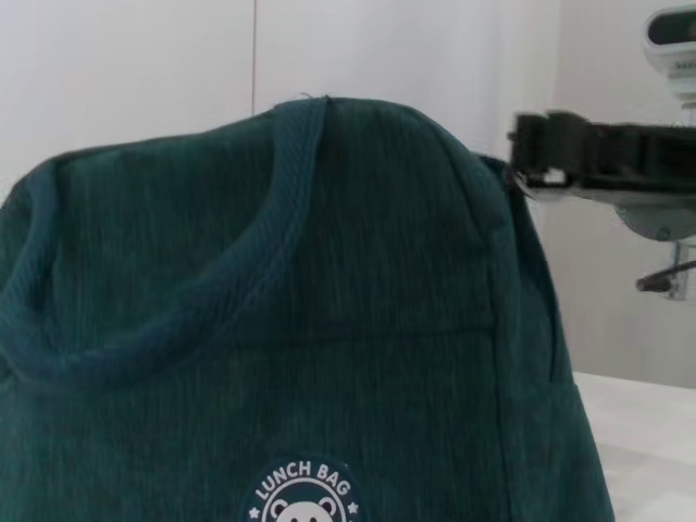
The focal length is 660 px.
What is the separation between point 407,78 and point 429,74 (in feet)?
0.252

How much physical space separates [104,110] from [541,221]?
52.78 inches

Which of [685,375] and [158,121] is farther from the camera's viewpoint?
[685,375]

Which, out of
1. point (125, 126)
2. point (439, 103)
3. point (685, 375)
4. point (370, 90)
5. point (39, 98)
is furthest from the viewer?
point (685, 375)

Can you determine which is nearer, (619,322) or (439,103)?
(439,103)

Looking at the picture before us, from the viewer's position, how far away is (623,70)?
1578mm

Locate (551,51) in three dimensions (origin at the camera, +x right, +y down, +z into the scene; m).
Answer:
(0.494, -0.498, 1.565)

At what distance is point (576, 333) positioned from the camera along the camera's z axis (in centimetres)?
169.1

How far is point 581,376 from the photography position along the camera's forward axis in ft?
2.563

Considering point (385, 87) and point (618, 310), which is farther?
point (618, 310)

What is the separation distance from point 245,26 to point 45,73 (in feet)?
0.757

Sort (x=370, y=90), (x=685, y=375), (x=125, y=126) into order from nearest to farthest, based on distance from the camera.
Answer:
(x=125, y=126) < (x=370, y=90) < (x=685, y=375)

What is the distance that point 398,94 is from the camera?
93.6cm

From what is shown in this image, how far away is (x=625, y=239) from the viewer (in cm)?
161.5

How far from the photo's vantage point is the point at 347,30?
810 mm

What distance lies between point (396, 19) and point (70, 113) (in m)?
0.541

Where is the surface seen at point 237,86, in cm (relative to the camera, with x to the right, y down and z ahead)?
(-10.1, -17.5, 65.5)

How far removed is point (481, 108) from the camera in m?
1.208

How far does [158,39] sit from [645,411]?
0.562 meters

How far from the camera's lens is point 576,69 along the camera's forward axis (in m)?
1.625

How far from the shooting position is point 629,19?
156.1 cm

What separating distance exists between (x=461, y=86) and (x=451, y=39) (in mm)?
84

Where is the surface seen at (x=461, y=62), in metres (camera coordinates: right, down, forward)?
(0.202, -0.336, 1.110)
